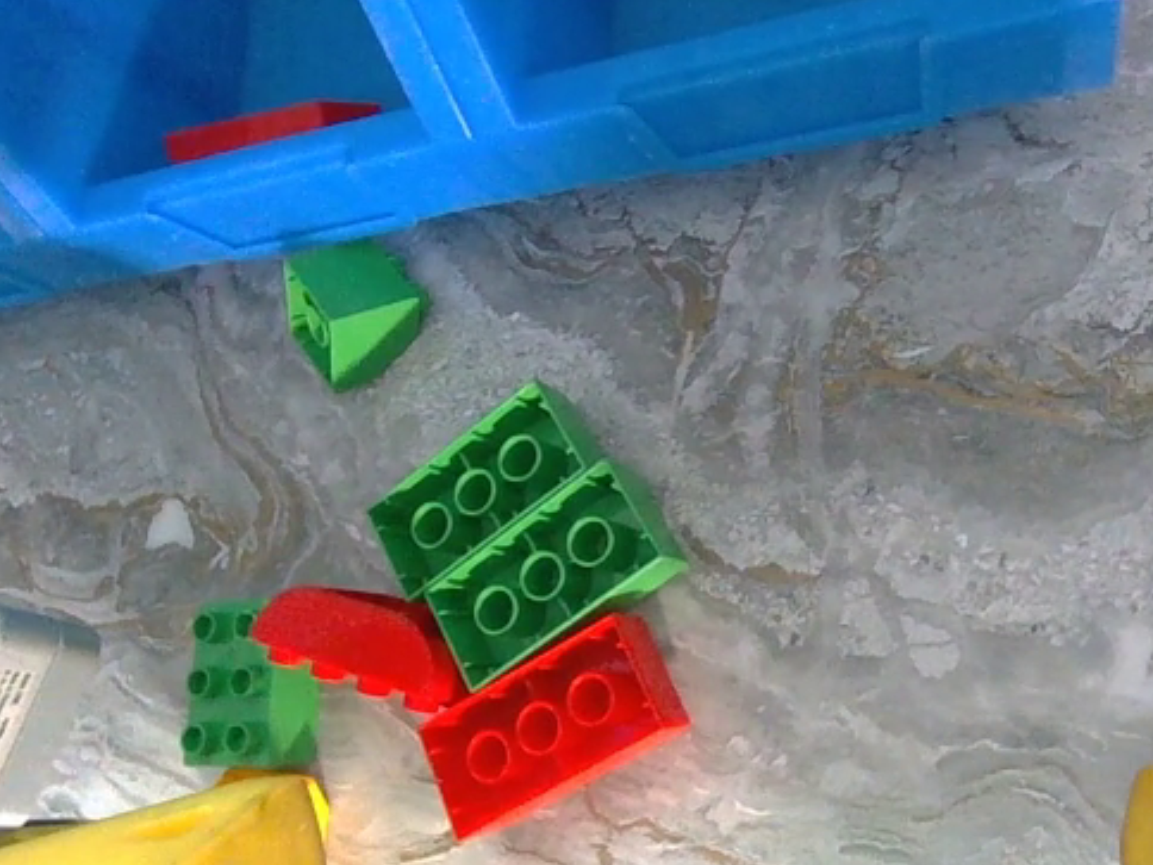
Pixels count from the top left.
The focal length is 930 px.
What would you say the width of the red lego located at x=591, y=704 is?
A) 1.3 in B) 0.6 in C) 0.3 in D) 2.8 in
A
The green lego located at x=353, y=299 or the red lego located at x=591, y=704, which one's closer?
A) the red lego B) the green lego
A
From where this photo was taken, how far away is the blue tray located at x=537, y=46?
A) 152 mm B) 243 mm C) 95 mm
B
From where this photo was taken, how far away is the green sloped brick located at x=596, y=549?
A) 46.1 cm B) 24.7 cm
B
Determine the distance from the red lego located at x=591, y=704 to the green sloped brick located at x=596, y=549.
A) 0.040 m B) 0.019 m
A
